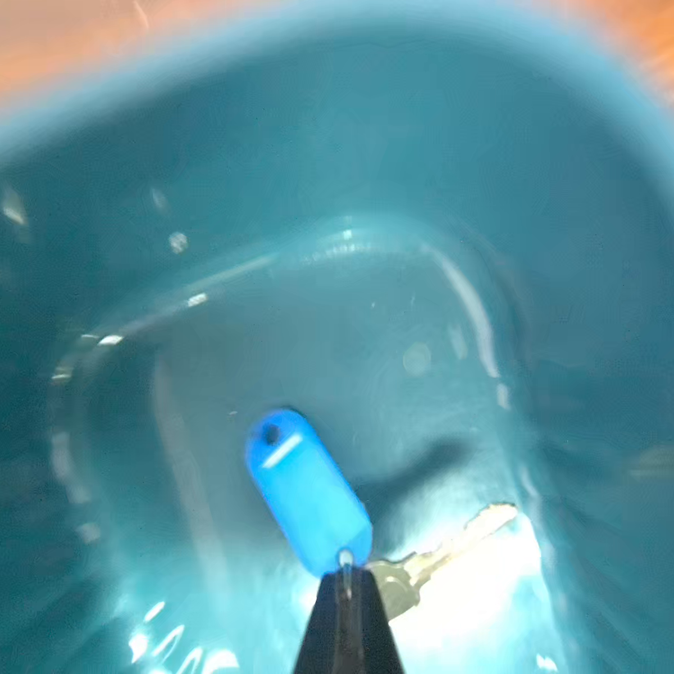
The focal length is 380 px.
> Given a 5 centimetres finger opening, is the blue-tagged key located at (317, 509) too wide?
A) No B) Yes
A
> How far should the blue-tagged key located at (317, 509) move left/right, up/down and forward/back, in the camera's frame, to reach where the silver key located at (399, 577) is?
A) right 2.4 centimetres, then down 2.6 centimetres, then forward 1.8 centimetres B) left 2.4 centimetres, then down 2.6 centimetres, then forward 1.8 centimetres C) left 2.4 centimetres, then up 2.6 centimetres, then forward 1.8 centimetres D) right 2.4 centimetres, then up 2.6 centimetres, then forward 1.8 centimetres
A
